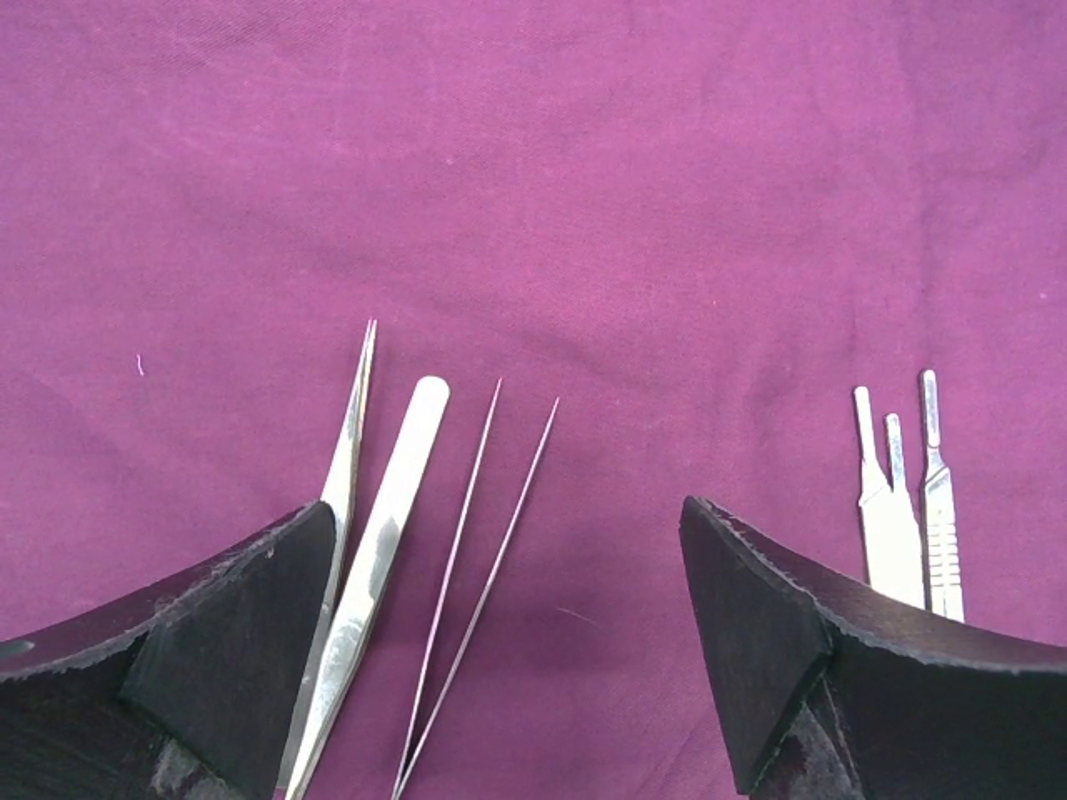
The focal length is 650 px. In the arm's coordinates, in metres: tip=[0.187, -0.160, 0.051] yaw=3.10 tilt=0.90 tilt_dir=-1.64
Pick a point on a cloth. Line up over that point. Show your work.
Cloth: pixel (687, 217)
Where the gripper would land: (509, 498)
Error right in the picture ≈ 0.053 m
Error up in the picture ≈ 0.082 m
Picture right, in the arm's axes = (cos(yaw), sin(yaw)) = (cos(3.10), sin(3.10)) = (-0.999, 0.042)
Picture up, in the arm's axes = (-sin(yaw), cos(yaw)) = (-0.042, -0.999)
Move = error right × picture right + error up × picture up = 0.053 × (-0.999, 0.042) + 0.082 × (-0.042, -0.999) = (-0.056, -0.080) m
Target = tip + move = (0.187, -0.160) + (-0.056, -0.080) = (0.131, -0.240) m
Length of the move = √((-0.056)² + (-0.080)²) = 0.098 m
Lined up before the move (within 0.02 m)? 0.098 ≥ 0.02, so no
